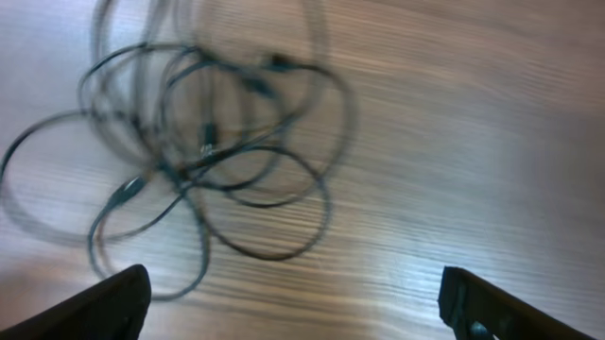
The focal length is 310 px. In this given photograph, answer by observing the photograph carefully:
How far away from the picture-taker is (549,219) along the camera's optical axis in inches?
11.49

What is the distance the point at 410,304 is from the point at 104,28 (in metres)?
0.386

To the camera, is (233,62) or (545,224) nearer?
(233,62)

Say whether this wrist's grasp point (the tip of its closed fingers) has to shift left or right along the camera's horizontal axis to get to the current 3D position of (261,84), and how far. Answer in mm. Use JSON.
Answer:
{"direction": "left", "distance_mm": 32}

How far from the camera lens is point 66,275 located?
1.041 feet

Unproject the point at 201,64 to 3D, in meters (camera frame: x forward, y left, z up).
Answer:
(0.256, 0.082, 0.087)

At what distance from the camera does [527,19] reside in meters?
0.243

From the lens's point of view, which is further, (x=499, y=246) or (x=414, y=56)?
(x=499, y=246)

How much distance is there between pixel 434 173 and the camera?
280 millimetres

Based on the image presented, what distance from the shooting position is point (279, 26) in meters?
0.247

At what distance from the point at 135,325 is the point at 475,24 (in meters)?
0.294

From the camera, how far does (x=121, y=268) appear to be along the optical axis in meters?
0.314

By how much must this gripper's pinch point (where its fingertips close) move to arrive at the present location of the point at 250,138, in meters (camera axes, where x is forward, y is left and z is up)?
(0.178, 0.043, 0.062)

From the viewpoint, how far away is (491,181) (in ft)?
0.925

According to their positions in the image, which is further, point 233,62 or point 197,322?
point 197,322

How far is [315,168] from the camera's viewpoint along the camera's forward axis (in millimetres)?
280

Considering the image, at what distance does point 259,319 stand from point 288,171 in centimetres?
17.1

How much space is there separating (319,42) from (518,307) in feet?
0.750

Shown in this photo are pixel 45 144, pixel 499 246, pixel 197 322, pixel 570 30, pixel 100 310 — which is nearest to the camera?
pixel 100 310

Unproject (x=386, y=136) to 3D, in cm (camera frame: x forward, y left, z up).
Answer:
(27.1, -7.6, 2.9)

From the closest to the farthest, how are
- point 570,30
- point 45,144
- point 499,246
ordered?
point 570,30 < point 45,144 < point 499,246

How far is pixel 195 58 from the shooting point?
254 millimetres

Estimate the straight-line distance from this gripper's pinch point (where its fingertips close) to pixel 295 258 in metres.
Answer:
0.220

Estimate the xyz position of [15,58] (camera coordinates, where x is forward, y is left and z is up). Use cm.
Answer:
(25.6, 23.9, 9.3)

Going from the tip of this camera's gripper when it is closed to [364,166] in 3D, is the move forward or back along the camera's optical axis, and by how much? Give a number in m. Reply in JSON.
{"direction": "forward", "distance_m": 0.184}

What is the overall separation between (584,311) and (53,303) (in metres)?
0.566

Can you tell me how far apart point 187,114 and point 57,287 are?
241 millimetres
